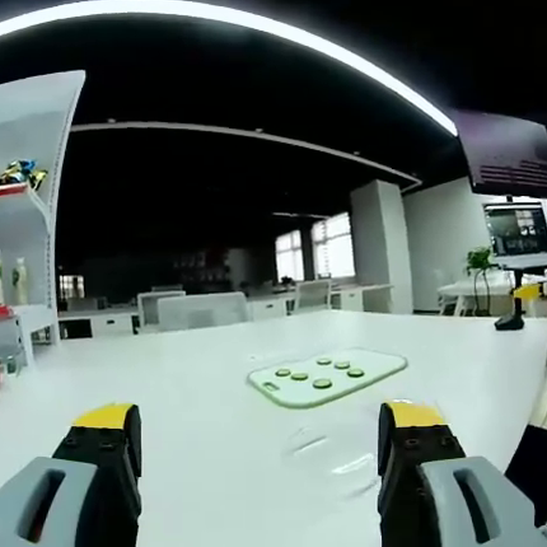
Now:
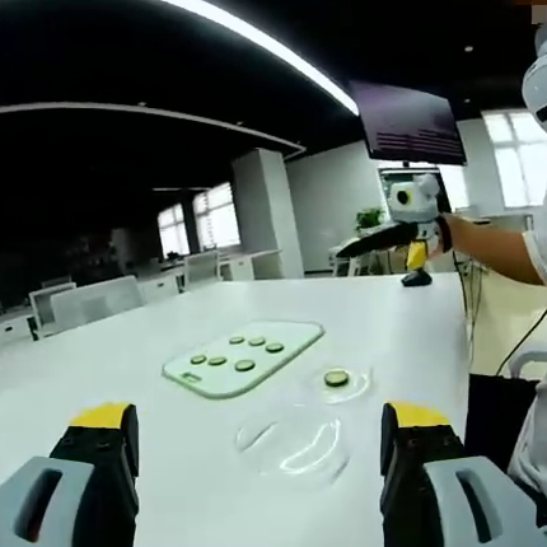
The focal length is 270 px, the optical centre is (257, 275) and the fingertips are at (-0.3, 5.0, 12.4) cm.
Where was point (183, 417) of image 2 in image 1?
[251, 417]
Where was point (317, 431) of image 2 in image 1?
[366, 450]
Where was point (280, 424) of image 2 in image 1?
[335, 438]
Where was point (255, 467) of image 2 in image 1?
[299, 472]
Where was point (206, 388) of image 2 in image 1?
[281, 397]
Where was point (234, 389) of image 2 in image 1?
[306, 402]
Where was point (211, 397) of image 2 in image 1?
[283, 405]
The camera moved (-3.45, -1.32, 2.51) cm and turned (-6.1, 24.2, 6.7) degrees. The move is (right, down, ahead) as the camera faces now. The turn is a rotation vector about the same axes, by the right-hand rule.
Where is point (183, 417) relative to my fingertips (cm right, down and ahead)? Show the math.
Same point in image 1: (251, 417)
Lens distortion: too large to triangulate
Depth by eye ≈ 29.6 cm
Right of the camera ≈ -9.2 cm
Down from the camera ≈ 17.8 cm
Offset = (right, down, depth) − fingertips = (-9.2, 17.8, 29.6) − (-0.3, 5.0, 12.4) = (-8.9, 12.8, 17.2) cm
Between the fingers? no
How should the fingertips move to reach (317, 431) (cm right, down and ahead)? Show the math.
Same point in image 1: (366, 450)
Lens distortion: too large to triangulate
Depth by eye ≈ 23.8 cm
Right of the camera ≈ 6.1 cm
Down from the camera ≈ 16.0 cm
Offset = (right, down, depth) − fingertips = (6.1, 16.0, 23.8) − (-0.3, 5.0, 12.4) = (6.4, 11.0, 11.4) cm
Between the fingers? no
